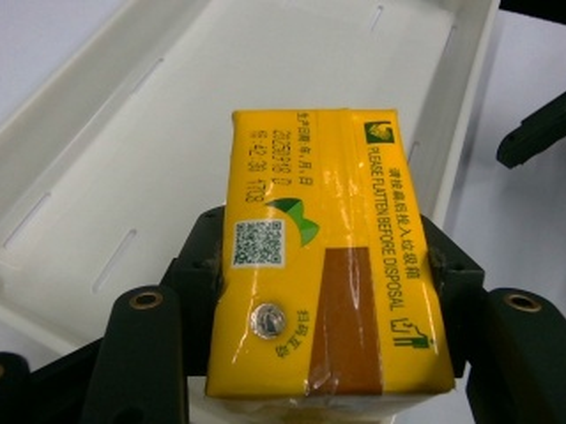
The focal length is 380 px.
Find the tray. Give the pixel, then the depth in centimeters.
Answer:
[15,202], 19.5 centimeters

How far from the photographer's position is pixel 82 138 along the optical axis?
221 millimetres

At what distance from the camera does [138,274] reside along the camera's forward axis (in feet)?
0.600

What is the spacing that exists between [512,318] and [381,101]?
0.198 meters

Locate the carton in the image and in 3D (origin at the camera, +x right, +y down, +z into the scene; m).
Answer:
(329, 253), at (0.010, 0.008, 0.079)

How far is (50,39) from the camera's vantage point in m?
0.266

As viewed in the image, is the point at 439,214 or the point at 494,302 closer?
the point at 494,302

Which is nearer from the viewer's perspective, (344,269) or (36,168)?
(344,269)

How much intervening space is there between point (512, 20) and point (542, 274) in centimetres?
19.9

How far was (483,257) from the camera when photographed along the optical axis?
192 millimetres

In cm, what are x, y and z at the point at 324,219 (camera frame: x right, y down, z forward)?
(0.9, 0.2, 8.2)

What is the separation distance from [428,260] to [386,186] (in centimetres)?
1.9

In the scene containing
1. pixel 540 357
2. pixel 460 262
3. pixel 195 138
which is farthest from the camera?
pixel 195 138

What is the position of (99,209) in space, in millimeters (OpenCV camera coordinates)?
(-97, -1, 200)

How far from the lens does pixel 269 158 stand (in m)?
0.091

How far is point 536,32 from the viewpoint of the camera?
0.905ft

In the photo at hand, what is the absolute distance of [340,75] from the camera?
251mm

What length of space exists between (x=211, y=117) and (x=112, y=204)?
78 mm

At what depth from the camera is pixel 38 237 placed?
19.2 cm
